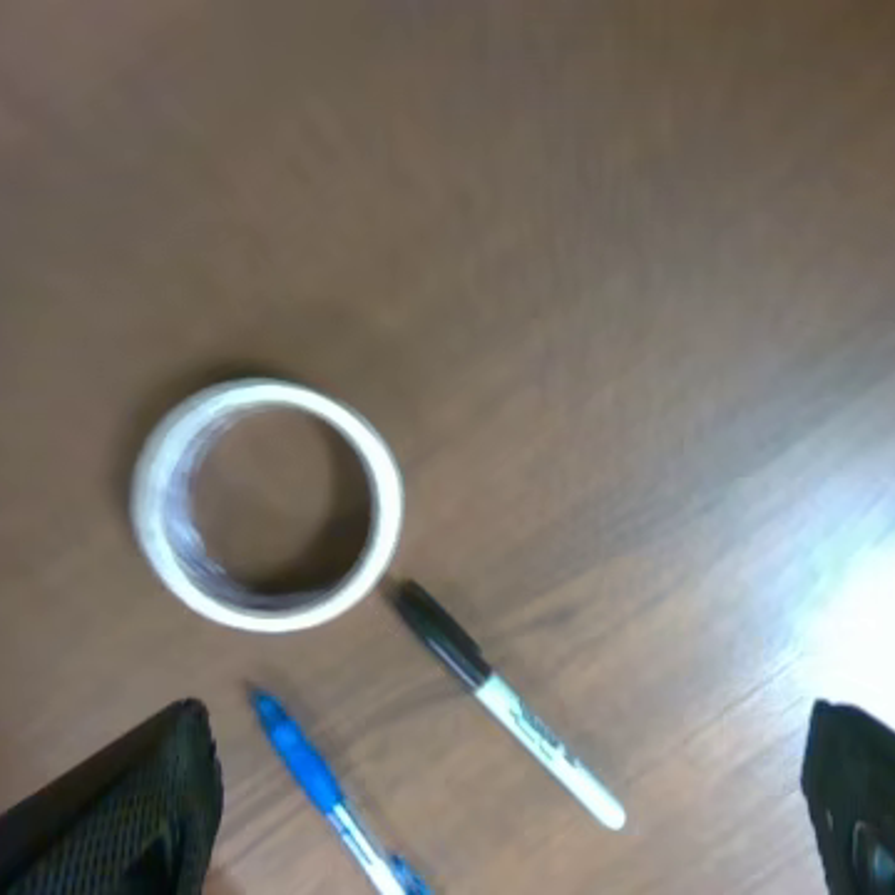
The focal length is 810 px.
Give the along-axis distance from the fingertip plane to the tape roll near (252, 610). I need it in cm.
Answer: about 17.2 cm
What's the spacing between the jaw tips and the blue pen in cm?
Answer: about 25.3 cm
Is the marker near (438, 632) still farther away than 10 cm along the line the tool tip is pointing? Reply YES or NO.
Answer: YES
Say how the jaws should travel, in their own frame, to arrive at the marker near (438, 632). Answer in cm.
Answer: 3.2 cm left / 12.8 cm down / 18.7 cm forward
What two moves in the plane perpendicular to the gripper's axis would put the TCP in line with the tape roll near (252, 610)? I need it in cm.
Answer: 9.9 cm left / 10.7 cm down
